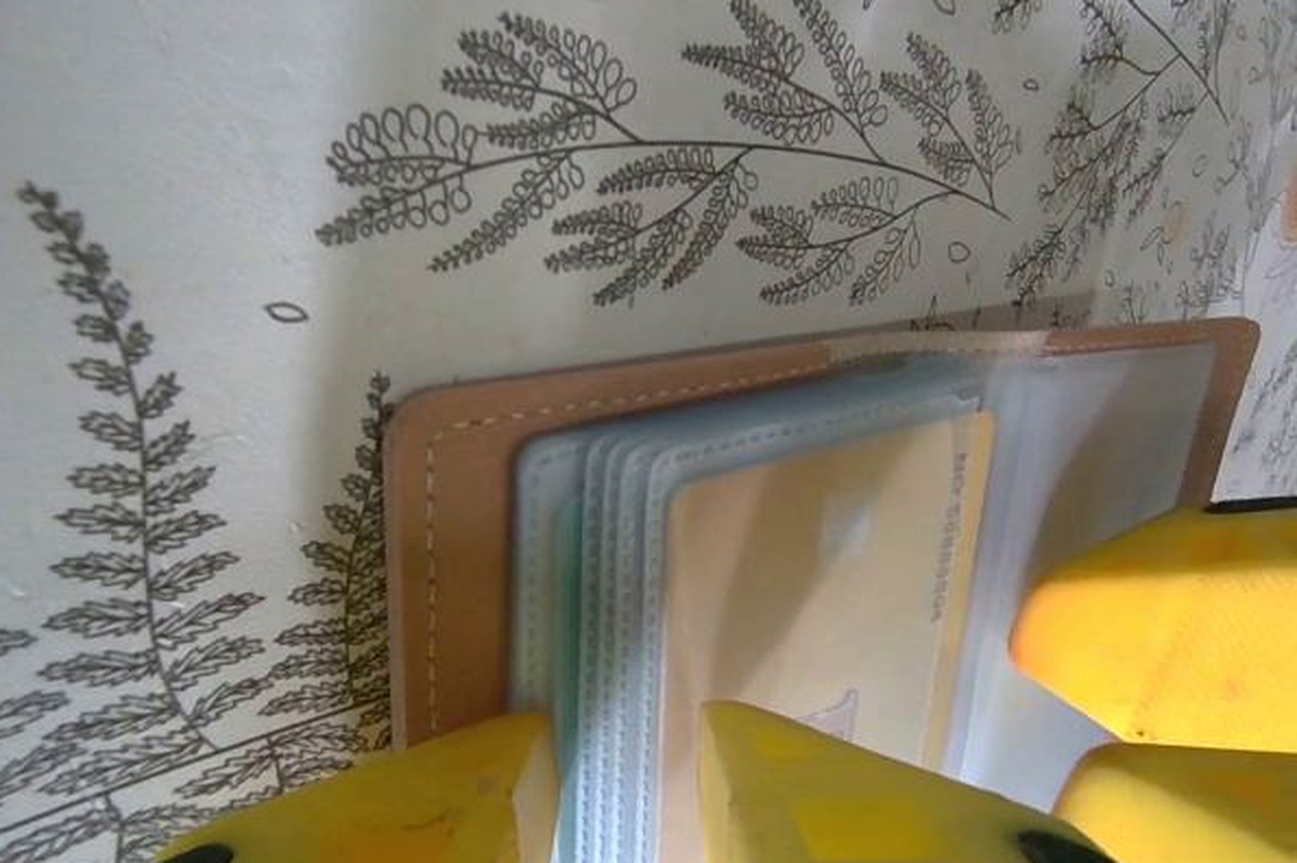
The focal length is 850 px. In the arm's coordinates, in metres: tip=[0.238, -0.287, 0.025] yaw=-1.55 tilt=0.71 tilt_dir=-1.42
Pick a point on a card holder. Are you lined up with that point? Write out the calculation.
Card holder: pixel (458, 569)
Spot straight below the gripper: (623, 747)
Gap right in the image ≈ -0.013 m
Gap up in the image ≈ 0.024 m
Image right, in the arm's axes = (cos(yaw), sin(yaw)) = (cos(-1.55), sin(-1.55)) = (0.021, -1.000)
Image up, in the arm's axes = (-sin(yaw), cos(yaw)) = (1.000, 0.021)
Move = gap right * image right + gap up * image up = -0.013 * (0.021, -1.000) + 0.024 * (1.000, 0.021) = (0.024, 0.014) m
Goal = tip + move = (0.238, -0.287) + (0.024, 0.014) = (0.262, -0.273) m
Distance to move = sqrt(0.024^2 + 0.014^2) = 0.028 m
Lined up (within 0.02 m)? 0.028 >= 0.02, so no
